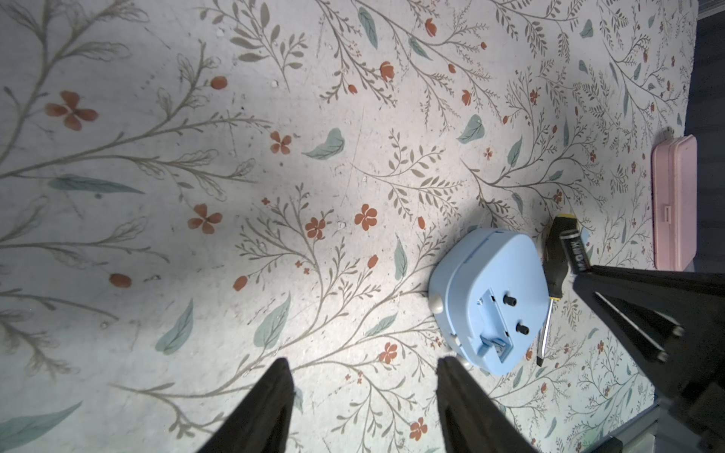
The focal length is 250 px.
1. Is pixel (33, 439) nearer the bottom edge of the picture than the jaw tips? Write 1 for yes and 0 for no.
1
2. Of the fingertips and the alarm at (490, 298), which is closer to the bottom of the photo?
the fingertips
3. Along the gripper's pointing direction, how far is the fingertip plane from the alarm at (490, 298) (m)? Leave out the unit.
0.076
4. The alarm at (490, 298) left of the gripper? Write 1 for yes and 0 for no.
0
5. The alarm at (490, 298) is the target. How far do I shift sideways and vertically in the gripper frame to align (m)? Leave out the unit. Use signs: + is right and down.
0.091, 0.035
